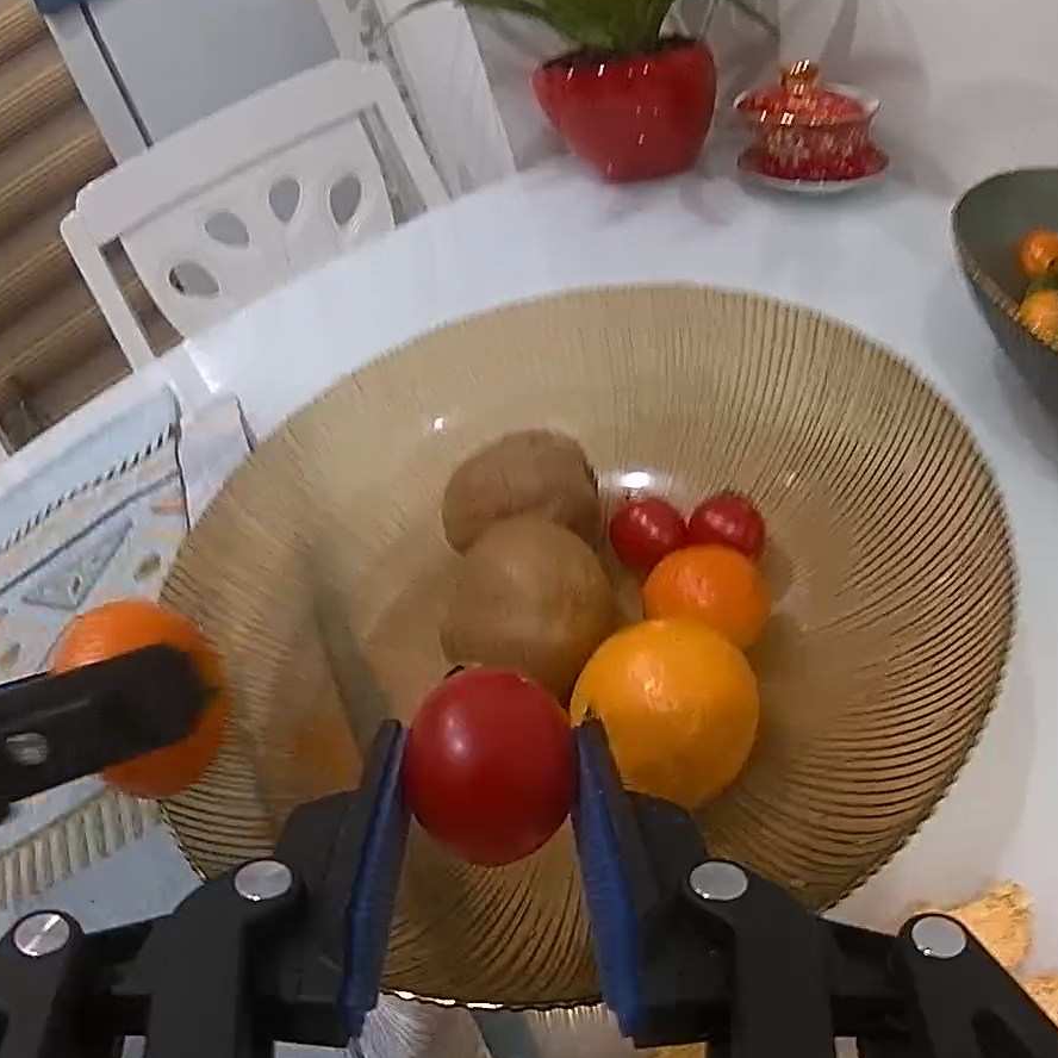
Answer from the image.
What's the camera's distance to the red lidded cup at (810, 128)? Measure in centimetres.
41.0 centimetres
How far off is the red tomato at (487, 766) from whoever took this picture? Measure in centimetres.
10.5 centimetres
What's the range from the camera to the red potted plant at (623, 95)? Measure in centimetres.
48.3 centimetres
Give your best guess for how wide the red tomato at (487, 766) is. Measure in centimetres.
2.6 centimetres
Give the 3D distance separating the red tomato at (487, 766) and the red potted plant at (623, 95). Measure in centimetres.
55.6 centimetres
